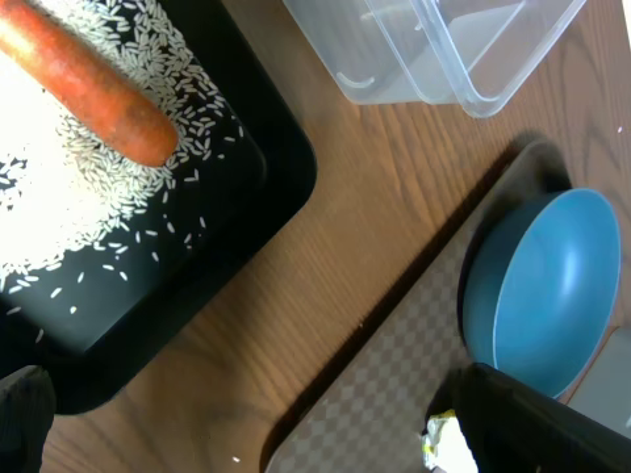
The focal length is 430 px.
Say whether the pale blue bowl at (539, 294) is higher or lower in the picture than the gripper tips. higher
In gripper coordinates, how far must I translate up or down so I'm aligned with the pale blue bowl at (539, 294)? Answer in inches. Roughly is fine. down 7 in
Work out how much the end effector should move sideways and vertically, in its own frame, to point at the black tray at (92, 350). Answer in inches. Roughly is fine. left 3 in, down 3 in
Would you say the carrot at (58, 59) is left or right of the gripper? left
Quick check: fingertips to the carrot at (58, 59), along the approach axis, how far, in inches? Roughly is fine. around 5 in
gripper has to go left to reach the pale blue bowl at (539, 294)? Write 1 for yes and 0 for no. 0
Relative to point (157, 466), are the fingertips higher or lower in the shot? higher
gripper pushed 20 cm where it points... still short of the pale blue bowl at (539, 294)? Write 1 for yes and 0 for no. 1
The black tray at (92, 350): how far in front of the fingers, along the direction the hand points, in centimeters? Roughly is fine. around 11 cm
